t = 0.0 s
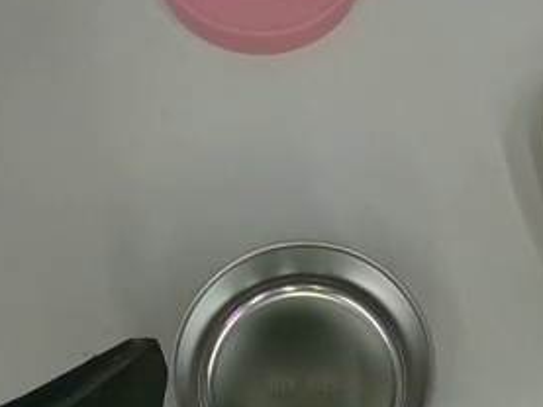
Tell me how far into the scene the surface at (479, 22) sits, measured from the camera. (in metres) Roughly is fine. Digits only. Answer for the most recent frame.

0.46

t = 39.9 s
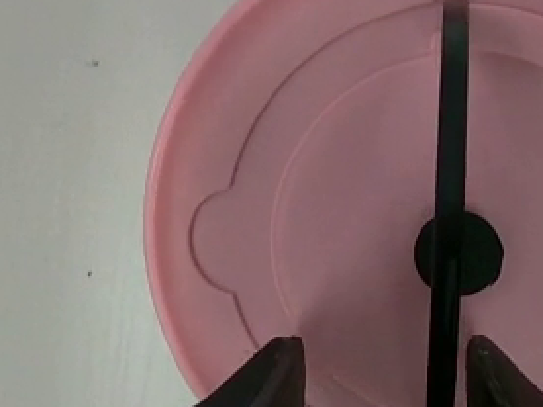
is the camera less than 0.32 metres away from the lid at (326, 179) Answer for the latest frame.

yes

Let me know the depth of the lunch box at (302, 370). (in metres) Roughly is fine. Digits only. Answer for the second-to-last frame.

0.39

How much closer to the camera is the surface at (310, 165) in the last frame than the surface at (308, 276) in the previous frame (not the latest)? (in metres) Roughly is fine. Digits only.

0.24

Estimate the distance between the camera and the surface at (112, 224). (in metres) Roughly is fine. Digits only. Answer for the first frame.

0.43

